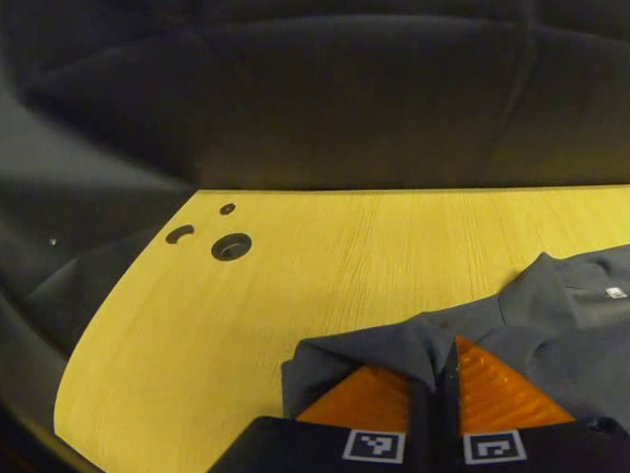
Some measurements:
Between the surface at (433, 217) and the worktop at (199, 330), the one lying at greater depth is the surface at (433, 217).
From the lens, the surface at (186, 387) is about 259 mm away.
The surface at (190, 182) appears at a camera distance of 509 mm.
Taking depth into account, the worktop at (199, 330) and the surface at (245, 26) are 319 mm apart.
The distance from the camera to the surface at (317, 264) is 359 mm.
The range from the camera to the surface at (245, 26) is 275 mm.
The z-distance from the camera to the surface at (431, 253) is 338 mm.
The depth at the surface at (621, 106) is 233 mm.
